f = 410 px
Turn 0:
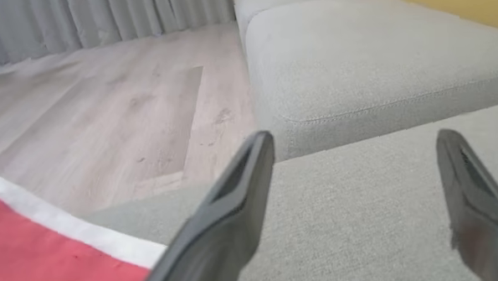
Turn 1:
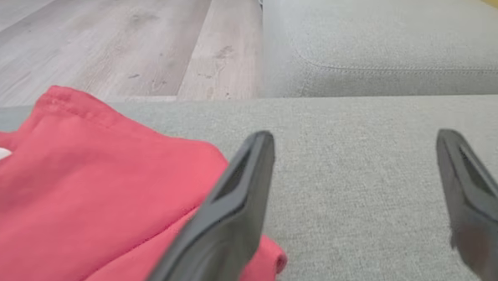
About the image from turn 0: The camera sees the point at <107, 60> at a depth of 294 centimeters.
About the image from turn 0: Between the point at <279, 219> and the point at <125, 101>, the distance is 182 centimeters.
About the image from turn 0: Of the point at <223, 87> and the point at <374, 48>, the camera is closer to the point at <374, 48>.
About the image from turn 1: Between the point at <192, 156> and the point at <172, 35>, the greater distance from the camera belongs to the point at <172, 35>.
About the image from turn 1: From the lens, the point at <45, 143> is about 23 centimeters away.
